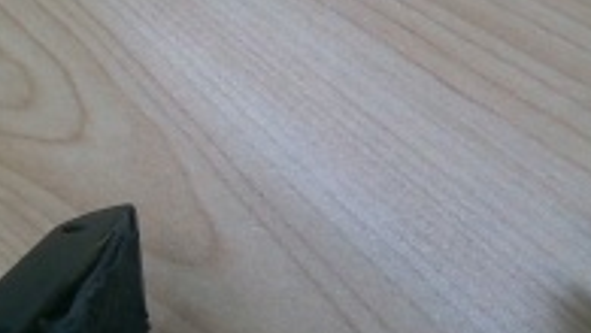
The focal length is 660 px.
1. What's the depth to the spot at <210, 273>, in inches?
4.3 in
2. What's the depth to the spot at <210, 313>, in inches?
4.1 in
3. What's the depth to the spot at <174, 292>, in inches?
4.2 in
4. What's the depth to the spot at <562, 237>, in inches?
4.3 in
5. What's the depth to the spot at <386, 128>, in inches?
4.8 in
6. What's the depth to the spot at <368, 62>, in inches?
5.2 in
